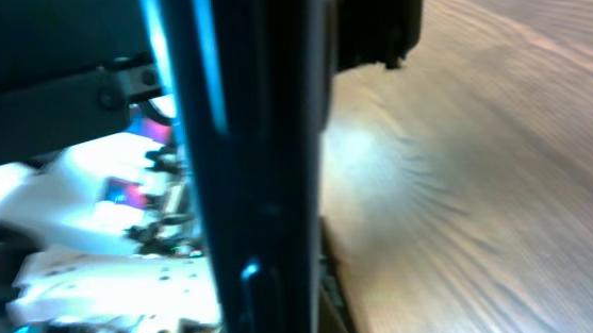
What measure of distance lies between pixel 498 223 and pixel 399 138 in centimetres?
18.3

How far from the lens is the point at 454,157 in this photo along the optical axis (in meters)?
0.367

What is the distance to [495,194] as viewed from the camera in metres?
0.312

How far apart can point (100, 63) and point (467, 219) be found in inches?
12.99

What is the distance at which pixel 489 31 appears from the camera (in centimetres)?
37.1

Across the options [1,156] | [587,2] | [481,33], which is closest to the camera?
[1,156]

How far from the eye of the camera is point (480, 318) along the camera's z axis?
0.293 metres

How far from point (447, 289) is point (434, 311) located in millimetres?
26

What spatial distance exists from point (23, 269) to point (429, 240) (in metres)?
0.413

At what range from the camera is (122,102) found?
0.109m

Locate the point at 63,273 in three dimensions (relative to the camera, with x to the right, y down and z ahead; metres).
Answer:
(-0.236, 0.109, 0.345)

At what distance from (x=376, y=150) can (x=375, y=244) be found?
135mm

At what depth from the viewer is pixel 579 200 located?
0.822ft

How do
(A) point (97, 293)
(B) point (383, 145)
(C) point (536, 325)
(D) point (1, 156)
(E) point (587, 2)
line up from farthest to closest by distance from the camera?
1. (B) point (383, 145)
2. (A) point (97, 293)
3. (E) point (587, 2)
4. (C) point (536, 325)
5. (D) point (1, 156)

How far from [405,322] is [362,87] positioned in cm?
37.2

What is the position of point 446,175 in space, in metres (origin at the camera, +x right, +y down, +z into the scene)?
(0.161, 0.009, 0.370)

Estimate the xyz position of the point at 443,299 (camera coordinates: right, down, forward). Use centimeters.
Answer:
(14.2, 12.9, 33.1)

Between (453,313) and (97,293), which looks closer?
(453,313)

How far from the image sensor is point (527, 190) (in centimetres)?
28.8

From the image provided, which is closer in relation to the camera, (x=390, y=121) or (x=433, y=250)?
(x=433, y=250)

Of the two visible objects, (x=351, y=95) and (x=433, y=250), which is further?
(x=351, y=95)

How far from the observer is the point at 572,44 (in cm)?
28.7

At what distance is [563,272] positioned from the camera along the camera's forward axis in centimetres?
24.7
